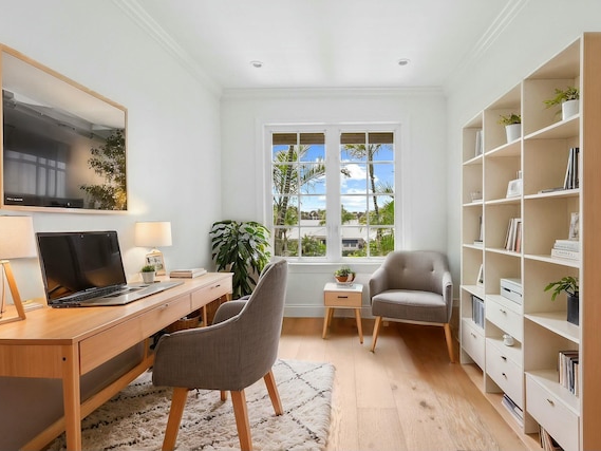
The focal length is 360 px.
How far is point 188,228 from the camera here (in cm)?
341

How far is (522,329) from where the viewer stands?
1914 mm

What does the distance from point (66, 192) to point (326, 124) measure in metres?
2.83

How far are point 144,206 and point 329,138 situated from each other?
2269 mm

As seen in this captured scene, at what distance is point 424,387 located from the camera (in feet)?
8.14

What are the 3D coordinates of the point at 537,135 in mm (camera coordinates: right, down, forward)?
(1222, -463, 1835)

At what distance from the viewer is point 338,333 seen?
3.67 m

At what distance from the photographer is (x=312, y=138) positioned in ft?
13.9

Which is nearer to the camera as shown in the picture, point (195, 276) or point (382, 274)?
point (195, 276)

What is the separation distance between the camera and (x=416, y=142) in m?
4.03

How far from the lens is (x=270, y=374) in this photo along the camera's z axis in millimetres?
2060

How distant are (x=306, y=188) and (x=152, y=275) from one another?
221cm

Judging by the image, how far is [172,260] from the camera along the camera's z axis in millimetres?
3140

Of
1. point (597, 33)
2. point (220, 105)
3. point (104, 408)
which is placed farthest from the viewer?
point (220, 105)

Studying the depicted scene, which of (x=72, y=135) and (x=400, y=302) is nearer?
(x=72, y=135)

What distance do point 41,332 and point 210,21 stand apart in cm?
236

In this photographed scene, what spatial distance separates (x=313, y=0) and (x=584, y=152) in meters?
1.90

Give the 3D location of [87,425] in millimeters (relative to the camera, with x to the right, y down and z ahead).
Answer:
(-1158, 1086, 2026)

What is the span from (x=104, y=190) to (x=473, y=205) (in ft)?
8.55

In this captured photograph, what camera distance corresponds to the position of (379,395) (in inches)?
93.7

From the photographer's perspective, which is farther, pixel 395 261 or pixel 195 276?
pixel 395 261

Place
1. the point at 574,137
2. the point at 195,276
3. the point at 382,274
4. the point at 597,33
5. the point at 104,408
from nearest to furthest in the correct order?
the point at 597,33 → the point at 574,137 → the point at 104,408 → the point at 195,276 → the point at 382,274

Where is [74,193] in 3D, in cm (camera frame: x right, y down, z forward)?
(-126, -18, 208)
